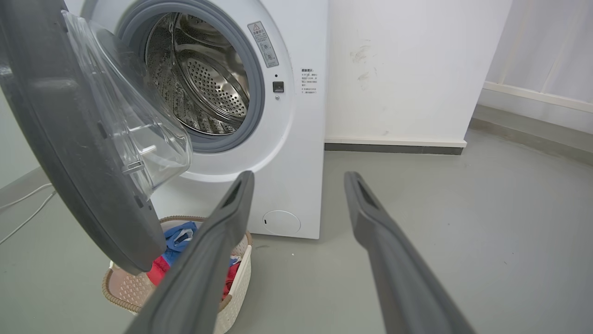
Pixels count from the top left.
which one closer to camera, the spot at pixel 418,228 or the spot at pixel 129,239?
The spot at pixel 129,239.

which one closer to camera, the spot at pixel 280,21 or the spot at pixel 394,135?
The spot at pixel 280,21.

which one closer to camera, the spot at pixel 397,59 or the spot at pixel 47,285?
The spot at pixel 47,285.

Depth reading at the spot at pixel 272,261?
665mm.

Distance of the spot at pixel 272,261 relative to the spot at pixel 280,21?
594mm.

